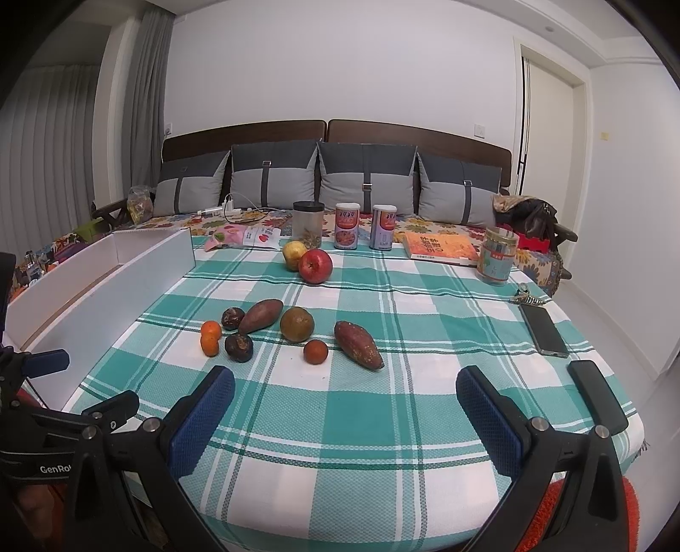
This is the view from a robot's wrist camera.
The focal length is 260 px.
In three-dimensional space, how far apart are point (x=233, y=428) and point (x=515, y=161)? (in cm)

Somewhere around 220.0 cm.

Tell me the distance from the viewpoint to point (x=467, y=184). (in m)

About 1.352 m from the camera.

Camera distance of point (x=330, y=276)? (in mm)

Estimated at 559 mm.

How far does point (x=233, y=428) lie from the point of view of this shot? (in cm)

The depth is 23.3 cm.

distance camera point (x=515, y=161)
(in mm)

I'd estimate 1481 mm.

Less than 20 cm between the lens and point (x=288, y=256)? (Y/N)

N

